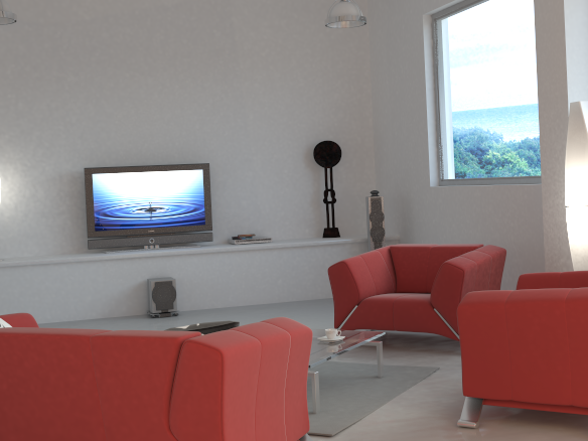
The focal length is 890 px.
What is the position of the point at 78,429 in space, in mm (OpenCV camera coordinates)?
(-888, 858, 3708)

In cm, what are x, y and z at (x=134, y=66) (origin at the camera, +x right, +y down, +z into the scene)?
(-177, -171, 989)

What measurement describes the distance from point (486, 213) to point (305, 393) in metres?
4.49

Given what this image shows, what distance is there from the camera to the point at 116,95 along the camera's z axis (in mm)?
9844

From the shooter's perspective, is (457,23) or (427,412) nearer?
(427,412)

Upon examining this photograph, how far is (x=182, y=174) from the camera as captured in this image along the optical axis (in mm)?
9841

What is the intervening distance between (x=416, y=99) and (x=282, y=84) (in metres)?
1.71

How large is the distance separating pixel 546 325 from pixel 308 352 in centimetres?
122

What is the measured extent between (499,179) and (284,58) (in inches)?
132

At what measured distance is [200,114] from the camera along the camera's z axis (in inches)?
399

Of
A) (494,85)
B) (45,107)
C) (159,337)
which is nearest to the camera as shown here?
(159,337)

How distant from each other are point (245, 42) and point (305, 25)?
30.4 inches

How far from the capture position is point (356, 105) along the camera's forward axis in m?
10.7

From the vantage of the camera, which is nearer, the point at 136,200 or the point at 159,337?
the point at 159,337

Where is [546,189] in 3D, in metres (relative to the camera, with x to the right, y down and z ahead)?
(1.97, -0.24, 6.94)

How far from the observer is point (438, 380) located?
5751mm

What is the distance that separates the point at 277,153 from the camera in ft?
34.1

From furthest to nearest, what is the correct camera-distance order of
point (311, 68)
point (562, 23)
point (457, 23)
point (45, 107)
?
1. point (311, 68)
2. point (45, 107)
3. point (457, 23)
4. point (562, 23)

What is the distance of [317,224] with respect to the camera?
416 inches

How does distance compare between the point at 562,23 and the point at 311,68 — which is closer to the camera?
the point at 562,23

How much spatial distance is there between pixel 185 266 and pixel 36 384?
5794 millimetres

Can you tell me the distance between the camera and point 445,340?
279 inches

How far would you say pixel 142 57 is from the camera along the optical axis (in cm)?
991
